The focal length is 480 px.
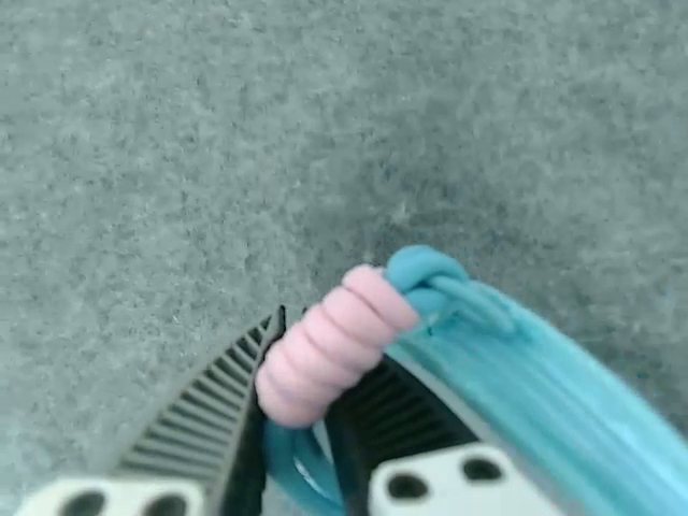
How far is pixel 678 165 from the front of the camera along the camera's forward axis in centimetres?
23.5

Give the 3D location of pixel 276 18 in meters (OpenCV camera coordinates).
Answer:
(-0.034, -0.123, 0.247)

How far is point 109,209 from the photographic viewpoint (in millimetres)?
230

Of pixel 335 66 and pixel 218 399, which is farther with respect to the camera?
pixel 335 66

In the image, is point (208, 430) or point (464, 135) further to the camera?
point (464, 135)

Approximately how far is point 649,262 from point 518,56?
11.8cm

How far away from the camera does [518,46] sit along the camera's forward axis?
24.6cm

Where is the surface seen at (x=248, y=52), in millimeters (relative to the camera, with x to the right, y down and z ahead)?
(-47, -104, 244)

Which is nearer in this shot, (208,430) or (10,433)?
(208,430)

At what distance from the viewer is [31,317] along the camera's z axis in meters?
0.221

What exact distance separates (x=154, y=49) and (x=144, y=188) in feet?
0.236

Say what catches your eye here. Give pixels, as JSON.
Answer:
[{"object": "pouch", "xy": [538, 376]}]

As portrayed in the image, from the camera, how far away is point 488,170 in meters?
0.234

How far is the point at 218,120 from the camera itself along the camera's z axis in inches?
9.36

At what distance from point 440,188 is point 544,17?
10.7cm

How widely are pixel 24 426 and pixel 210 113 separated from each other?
6.49 inches

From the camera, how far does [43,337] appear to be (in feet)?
0.721

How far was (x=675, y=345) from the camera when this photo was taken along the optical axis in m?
0.220
